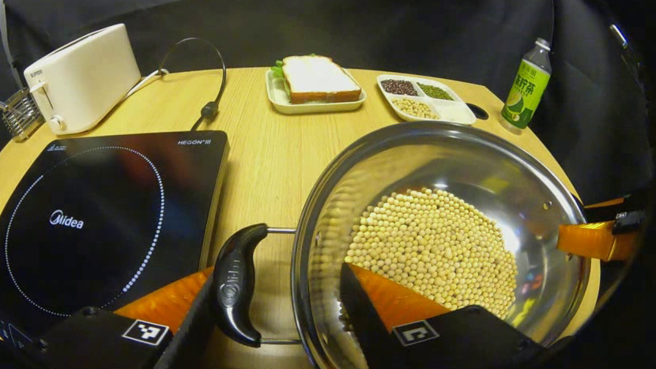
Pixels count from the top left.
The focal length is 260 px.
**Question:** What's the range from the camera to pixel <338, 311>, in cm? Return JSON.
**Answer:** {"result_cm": 13.5}

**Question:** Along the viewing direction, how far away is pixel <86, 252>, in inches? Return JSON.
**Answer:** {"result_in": 4.2}

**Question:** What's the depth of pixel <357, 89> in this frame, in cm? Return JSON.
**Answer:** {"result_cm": 32.5}

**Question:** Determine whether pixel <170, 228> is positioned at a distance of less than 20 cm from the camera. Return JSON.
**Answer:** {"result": true}

